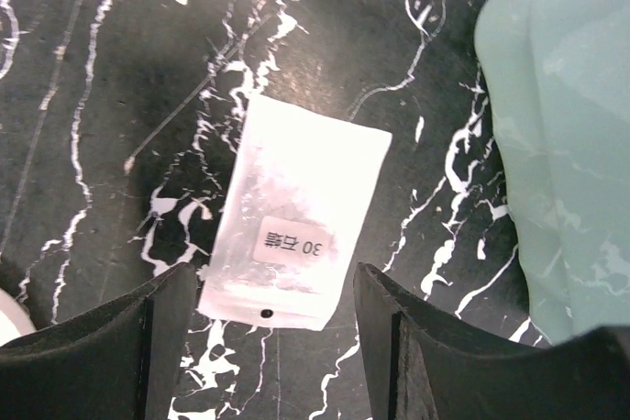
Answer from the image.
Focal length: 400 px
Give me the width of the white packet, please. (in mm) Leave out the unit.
59
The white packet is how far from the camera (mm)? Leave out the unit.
159
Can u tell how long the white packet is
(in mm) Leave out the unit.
95
